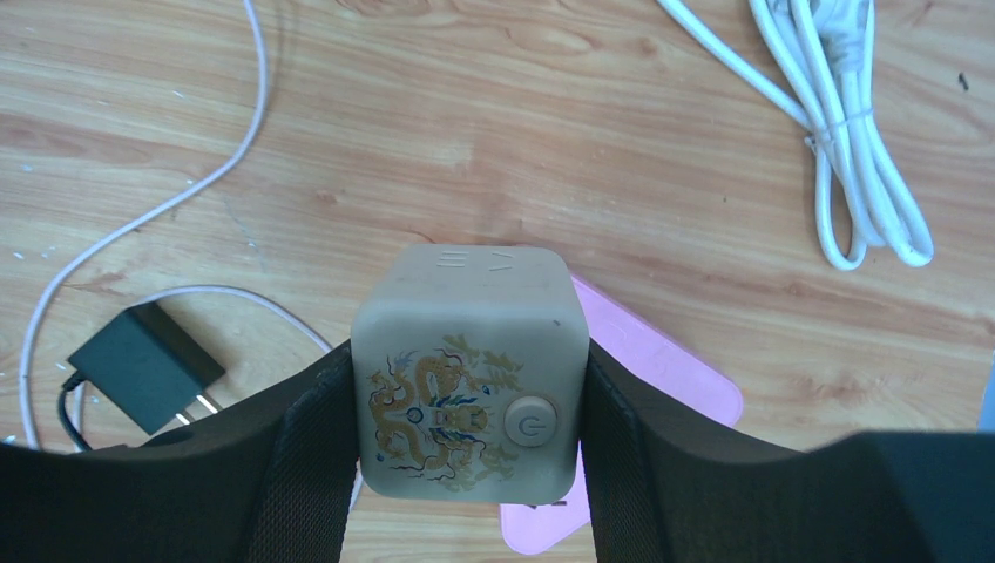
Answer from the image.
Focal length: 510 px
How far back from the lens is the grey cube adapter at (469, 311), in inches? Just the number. 4.3
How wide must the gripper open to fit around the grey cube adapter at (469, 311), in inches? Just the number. 2.1
